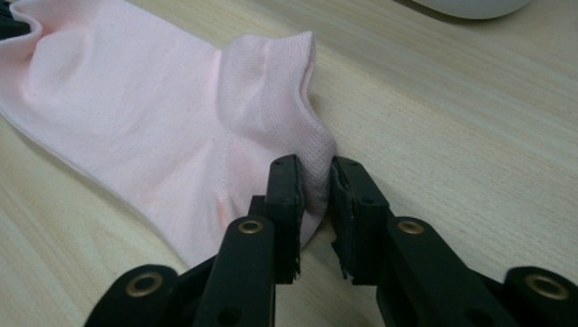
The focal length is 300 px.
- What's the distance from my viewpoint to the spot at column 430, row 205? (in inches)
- 4.2 in
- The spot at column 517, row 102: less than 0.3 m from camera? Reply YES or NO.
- YES
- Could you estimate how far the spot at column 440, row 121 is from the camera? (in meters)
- 0.119 m
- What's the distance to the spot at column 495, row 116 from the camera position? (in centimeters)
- 11.7 cm
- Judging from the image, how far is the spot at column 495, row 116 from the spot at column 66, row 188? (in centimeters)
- 18.5 cm
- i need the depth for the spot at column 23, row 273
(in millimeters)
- 120 mm
